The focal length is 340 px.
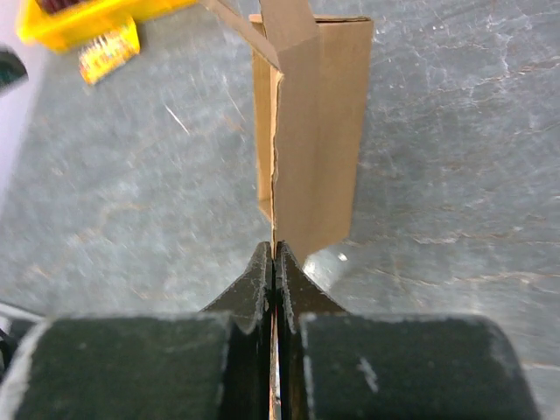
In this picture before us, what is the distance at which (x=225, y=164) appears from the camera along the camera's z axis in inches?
17.21

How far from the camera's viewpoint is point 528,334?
0.28 metres

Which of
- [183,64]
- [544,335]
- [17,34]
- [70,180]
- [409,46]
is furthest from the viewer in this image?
[17,34]

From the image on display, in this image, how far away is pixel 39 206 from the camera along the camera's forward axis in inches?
22.53

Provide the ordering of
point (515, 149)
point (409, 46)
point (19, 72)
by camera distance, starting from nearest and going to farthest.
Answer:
point (19, 72)
point (515, 149)
point (409, 46)

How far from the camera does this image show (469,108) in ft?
1.10

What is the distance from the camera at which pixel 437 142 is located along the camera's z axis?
1.116ft

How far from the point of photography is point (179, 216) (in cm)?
44.8

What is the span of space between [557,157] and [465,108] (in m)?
0.09

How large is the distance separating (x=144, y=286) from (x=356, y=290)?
274 millimetres

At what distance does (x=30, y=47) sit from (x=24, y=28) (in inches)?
3.44

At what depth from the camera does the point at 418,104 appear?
0.36 metres

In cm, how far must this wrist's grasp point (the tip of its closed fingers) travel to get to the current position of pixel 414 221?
22.7

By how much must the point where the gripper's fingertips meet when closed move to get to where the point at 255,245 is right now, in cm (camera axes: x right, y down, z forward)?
(-2.5, 2.2, 24.6)

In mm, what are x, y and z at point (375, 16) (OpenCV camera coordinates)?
(114, -229, 399)

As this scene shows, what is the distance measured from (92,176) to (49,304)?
203 mm

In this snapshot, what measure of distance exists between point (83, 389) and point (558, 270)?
354 millimetres

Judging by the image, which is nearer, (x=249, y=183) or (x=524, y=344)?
(x=524, y=344)

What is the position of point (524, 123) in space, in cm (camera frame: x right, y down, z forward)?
(22.8, -8.0, 31.3)

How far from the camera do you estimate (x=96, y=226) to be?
0.51 meters

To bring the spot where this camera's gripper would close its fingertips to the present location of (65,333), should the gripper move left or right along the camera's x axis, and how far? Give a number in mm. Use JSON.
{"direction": "left", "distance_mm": 19}

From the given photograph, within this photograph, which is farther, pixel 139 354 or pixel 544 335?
pixel 544 335

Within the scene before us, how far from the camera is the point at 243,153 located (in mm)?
430

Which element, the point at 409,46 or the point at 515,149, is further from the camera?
the point at 409,46

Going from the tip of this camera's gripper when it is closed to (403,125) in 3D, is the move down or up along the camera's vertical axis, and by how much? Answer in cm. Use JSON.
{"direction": "up", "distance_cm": 10.7}

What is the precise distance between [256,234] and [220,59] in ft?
0.86

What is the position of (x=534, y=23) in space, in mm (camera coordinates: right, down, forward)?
(248, -182, 329)
